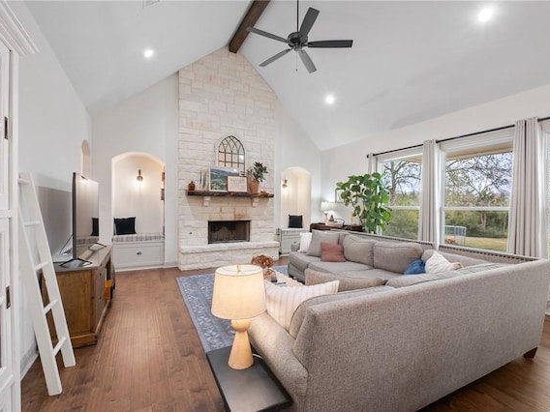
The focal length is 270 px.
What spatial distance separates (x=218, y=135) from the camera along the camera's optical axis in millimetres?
5814

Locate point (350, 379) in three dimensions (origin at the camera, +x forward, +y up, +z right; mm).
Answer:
(1265, -824, 357)

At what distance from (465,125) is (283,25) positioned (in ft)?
11.0

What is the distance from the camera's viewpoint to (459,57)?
3462 mm

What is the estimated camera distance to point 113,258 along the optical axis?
504 cm

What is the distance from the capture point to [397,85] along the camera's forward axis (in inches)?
171

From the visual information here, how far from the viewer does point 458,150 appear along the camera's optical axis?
4371 mm

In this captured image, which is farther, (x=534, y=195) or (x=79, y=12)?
(x=534, y=195)

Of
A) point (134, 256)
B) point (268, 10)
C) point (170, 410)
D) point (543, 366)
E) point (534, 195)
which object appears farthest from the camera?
point (134, 256)

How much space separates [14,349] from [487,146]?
551 cm

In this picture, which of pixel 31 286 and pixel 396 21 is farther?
pixel 396 21

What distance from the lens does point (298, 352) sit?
1.24 meters

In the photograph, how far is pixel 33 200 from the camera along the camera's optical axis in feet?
7.11

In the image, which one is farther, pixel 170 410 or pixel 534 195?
pixel 534 195

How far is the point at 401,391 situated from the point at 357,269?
2.14m

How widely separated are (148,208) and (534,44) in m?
6.86

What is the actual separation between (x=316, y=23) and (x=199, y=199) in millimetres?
3781

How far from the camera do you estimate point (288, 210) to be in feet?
25.2

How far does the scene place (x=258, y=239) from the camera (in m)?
6.15

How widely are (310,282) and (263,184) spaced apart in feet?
14.6

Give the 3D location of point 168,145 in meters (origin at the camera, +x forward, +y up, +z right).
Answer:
(5.45, 1.21, -2.13)

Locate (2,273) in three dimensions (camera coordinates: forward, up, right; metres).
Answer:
(1.30, -0.32, -1.28)

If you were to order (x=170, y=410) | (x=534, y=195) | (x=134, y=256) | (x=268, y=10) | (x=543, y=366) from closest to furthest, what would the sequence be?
(x=170, y=410)
(x=543, y=366)
(x=534, y=195)
(x=268, y=10)
(x=134, y=256)
